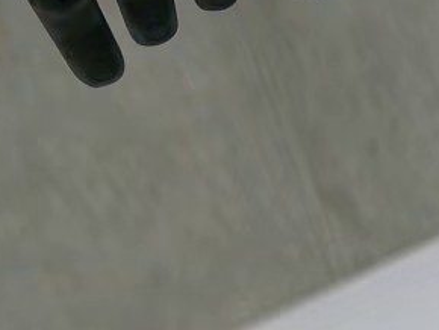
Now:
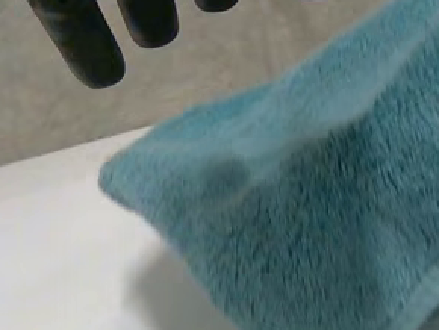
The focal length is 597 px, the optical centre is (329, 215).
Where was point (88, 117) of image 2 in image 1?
[147, 321]
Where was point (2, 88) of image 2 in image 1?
[61, 309]
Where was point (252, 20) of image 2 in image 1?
[295, 200]
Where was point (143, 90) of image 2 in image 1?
[197, 285]
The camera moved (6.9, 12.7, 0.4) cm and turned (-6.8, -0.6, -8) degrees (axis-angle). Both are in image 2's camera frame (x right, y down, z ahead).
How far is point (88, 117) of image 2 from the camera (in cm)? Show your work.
Match in image 1: (147, 321)
Lens distortion: small
With the camera's turn undone = (147, 321) rotated by (6.8, 0.6, 8) degrees = (148, 224)
Parallax in y = 224 - 117 = 107 px
Pixels from centre = 224 - 215 = 9 px
Depth = (focal length * move down - pixels from centre * move ahead) / parallax = (597 * 12.7 - 9 * 0.4) / 107 = (7581.9 - 3.6) / 107 = 7578.3 / 107 = 70.8 cm
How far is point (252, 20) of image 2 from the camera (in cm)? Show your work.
Match in image 1: (295, 200)
Lens distortion: small
With the camera's turn undone = (295, 200) rotated by (6.8, 0.6, 8) degrees = (308, 125)
Parallax in y = 125 - 20 = 105 px
Pixels from centre = 125 - 215 = -90 px
Depth = (focal length * move down - pixels from centre * move ahead) / parallax = (597 * 12.7 - (-90) * 0.4) / 105 = (7581.9 - (-36)) / 105 = 7617.9 / 105 = 72.6 cm
